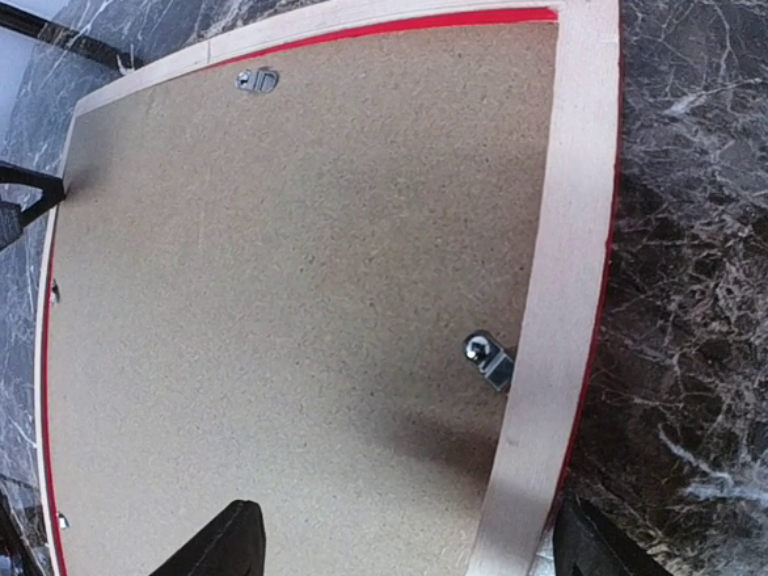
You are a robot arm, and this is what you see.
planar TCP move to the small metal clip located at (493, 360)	2.0 cm right / 2.9 cm up.
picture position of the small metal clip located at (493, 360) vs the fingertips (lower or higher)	Higher.
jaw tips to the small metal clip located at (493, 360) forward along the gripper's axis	2.7 cm.
